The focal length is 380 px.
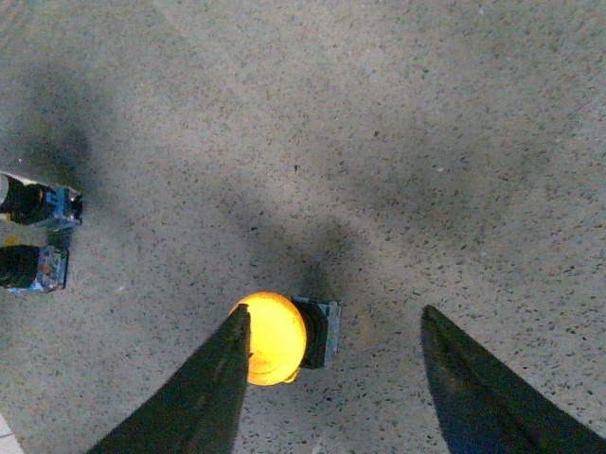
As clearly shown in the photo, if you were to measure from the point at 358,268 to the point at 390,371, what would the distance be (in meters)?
0.06

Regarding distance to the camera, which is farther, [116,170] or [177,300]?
[116,170]

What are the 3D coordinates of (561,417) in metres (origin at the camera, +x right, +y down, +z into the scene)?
(0.044, 0.032, 0.064)

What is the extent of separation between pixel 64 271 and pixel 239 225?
0.17m

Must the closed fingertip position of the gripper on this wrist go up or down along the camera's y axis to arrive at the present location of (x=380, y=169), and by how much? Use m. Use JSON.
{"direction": "up", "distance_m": 0.058}

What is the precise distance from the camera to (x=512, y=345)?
0.18 m

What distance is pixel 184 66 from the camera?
11.29 inches

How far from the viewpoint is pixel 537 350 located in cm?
17.4

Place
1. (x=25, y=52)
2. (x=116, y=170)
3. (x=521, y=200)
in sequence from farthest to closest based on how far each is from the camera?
(x=25, y=52), (x=116, y=170), (x=521, y=200)

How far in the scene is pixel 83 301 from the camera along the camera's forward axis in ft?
0.90

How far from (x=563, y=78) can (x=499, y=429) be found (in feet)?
0.66

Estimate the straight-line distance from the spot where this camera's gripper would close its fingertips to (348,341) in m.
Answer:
0.11

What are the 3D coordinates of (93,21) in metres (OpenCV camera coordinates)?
(-0.190, -0.191, 0.338)

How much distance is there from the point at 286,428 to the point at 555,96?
0.23m

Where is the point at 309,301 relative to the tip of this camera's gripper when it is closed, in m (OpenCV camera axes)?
(-0.005, 0.014, 0.096)

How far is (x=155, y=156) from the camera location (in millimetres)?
279

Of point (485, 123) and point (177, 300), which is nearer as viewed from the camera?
point (485, 123)

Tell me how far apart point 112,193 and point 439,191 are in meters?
0.23

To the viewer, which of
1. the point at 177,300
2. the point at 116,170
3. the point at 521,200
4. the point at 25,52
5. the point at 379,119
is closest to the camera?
the point at 521,200

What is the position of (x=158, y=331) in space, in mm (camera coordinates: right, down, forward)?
(-96, 66, 249)

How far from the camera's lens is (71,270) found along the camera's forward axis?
28.4 cm

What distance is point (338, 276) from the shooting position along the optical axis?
0.694ft

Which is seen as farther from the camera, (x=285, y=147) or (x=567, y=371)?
(x=285, y=147)

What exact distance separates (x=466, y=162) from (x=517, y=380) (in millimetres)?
153

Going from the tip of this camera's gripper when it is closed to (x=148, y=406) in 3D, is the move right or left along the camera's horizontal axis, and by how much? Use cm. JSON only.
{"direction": "left", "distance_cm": 3.5}

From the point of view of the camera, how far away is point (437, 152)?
0.21 meters

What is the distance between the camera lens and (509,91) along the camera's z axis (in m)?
0.20
